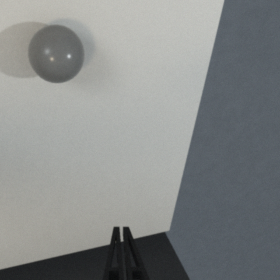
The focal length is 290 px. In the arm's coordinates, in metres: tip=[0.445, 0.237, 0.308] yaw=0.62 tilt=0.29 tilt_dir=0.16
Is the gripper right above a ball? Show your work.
Ball: at (56, 53)
Going straight down, the gripper lands at: (59, 71)
Error right in the image ≈ -0.002 m
Error up in the image ≈ 0.020 m
Image right, in the arm's axes = (cos(yaw), sin(yaw)) = (cos(0.62), sin(0.62)) = (0.814, 0.581)
Image up, in the arm's axes = (-sin(yaw), cos(yaw)) = (-0.581, 0.814)
Move = error right × image right + error up × image up = -0.002 × (0.814, 0.581) + 0.020 × (-0.581, 0.814) = (-0.013, 0.015) m
Goal = tip + move = (0.445, 0.237) + (-0.013, 0.015) = (0.432, 0.252) m
Distance to move = √((-0.013)² + 0.015²) = 0.01985 m
Lined up (within 0.02 m)? 0.01985 < 0.02, so yes
